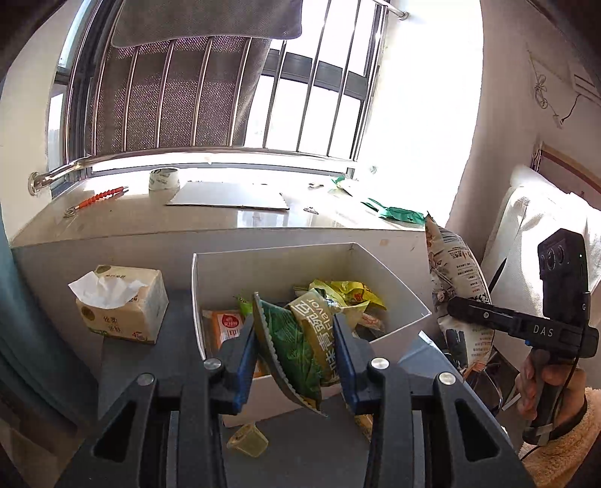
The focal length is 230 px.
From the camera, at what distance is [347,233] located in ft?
1.616

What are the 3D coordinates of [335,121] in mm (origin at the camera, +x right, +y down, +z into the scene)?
(151, -527, 756)

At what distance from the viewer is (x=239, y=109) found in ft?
2.099

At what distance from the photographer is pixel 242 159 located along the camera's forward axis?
796mm

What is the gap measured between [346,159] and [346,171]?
0.201 meters

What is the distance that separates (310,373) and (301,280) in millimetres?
308

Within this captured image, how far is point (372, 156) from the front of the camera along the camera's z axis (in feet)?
3.007

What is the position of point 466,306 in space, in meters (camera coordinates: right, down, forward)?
(0.149, 0.041, 0.159)

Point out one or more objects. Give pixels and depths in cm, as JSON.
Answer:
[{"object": "green pea-snack packet", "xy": [300, 338], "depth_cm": 11.0}, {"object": "white box", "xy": [394, 278], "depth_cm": 33.9}, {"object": "tape roll", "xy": [164, 180], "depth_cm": 51.7}, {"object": "bag", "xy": [458, 292], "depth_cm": 17.0}]

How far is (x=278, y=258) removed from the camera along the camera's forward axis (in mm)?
363

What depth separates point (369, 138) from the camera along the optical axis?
3.007 feet

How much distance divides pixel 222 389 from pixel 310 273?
342 millimetres

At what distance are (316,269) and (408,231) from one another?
0.329m

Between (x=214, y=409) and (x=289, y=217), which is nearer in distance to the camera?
(x=214, y=409)

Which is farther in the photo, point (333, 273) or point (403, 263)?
point (403, 263)

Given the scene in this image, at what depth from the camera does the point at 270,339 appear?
100 mm

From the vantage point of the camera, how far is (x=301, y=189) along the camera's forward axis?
0.707 meters

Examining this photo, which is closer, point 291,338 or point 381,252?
point 291,338
